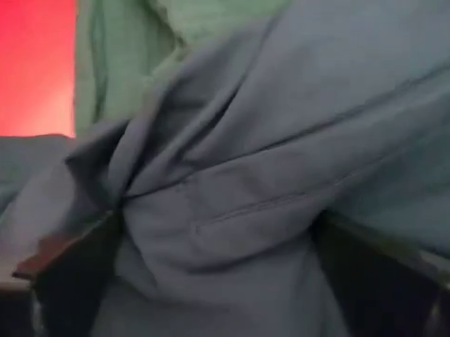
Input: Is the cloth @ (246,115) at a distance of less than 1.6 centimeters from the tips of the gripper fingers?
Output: Nope
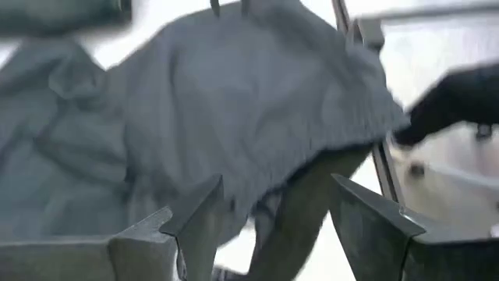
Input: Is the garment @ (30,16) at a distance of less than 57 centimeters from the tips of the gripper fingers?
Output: Yep
